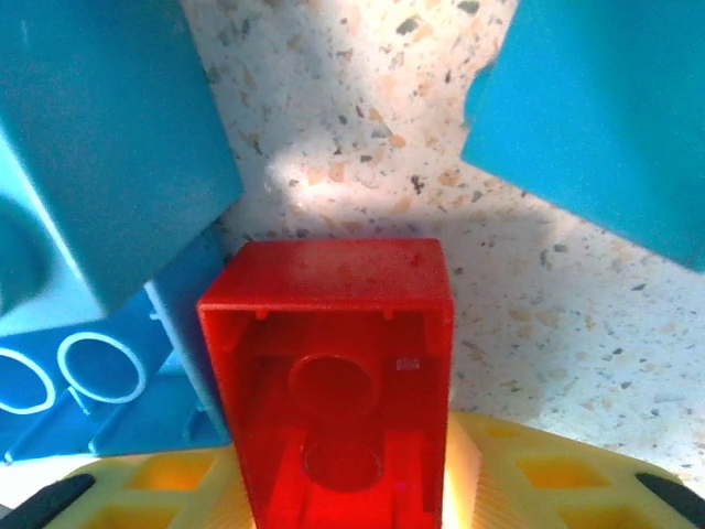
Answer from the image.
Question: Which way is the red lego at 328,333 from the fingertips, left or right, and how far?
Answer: left: 0.5 cm

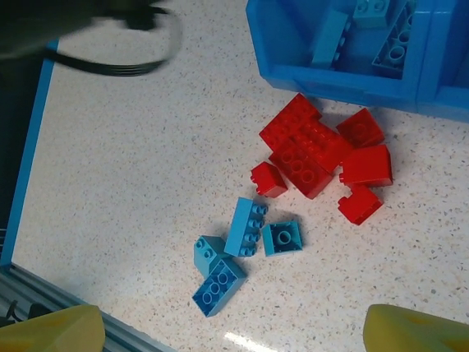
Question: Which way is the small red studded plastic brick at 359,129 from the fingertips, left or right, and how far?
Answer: right: 12.2 cm

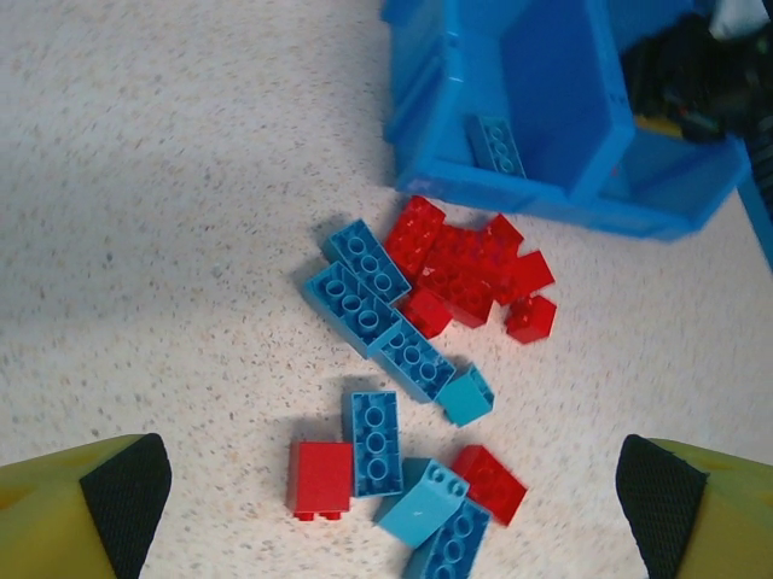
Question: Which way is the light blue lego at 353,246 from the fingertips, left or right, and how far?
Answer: left: 3.0 cm

